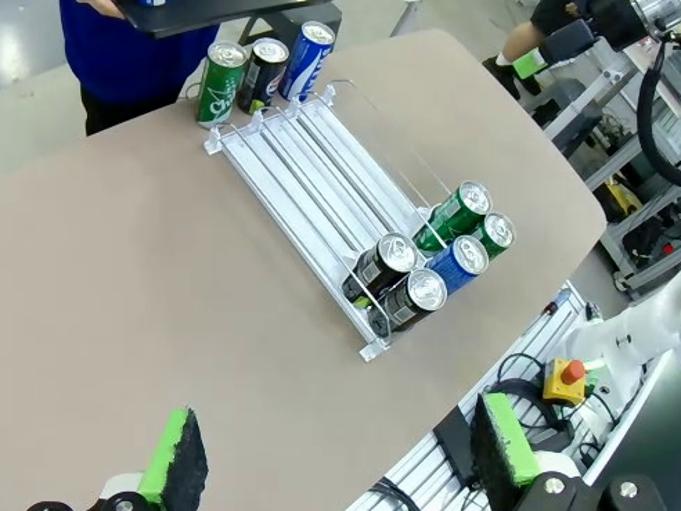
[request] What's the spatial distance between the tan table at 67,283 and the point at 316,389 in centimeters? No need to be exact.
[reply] ~33 centimetres.
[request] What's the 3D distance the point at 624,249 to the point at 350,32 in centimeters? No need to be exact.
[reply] ~178 centimetres.
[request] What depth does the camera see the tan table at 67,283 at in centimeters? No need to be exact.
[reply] ~53 centimetres.
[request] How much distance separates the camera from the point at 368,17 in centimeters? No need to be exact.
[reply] ~254 centimetres.
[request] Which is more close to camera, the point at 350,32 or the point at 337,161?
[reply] The point at 337,161.
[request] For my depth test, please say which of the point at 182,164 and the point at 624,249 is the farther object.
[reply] The point at 624,249.
